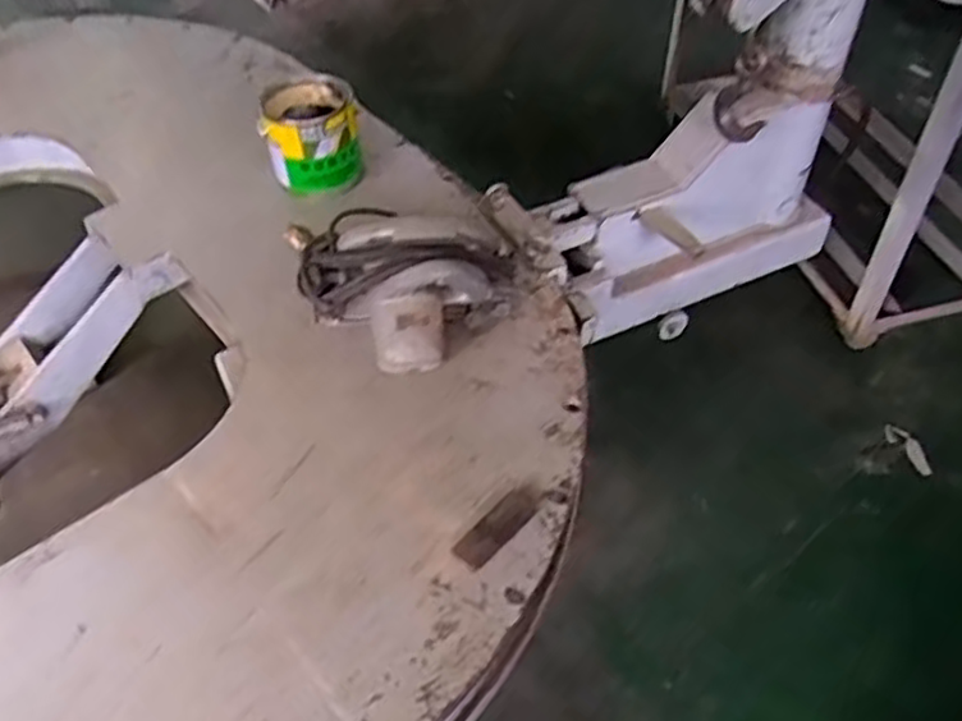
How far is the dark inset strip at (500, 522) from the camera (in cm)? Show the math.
Opposite edges: (462, 561), (534, 489)
Physical size ≈ 12.7 cm
Size in pixels = √((534 - 462)² + (561 - 489)²) = 102 px
Focal length ≈ 830 px
Distance from the camera = focal length × physical size / size in pixels = 830 × 12.7 / 102 = 103.3 cm
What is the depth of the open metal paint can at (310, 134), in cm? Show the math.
Opposite edges: (310, 74), (310, 194)
Physical size ≈ 21.6 cm
Size in pixels = 194 - 74 = 120 px
Distance from the camera = focal length × physical size / size in pixels = 830 × 21.6 / 120 = 149.4 cm
